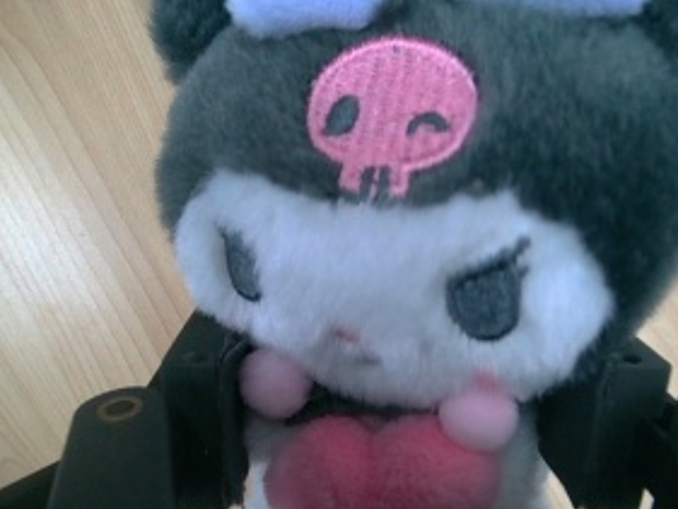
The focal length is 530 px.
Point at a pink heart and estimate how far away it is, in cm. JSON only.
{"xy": [380, 493], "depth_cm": 7.1}
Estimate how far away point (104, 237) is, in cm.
29.2
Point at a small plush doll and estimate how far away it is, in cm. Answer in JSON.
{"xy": [437, 162], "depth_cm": 6.0}
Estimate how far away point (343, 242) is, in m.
0.064
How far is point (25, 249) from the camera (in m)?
0.294
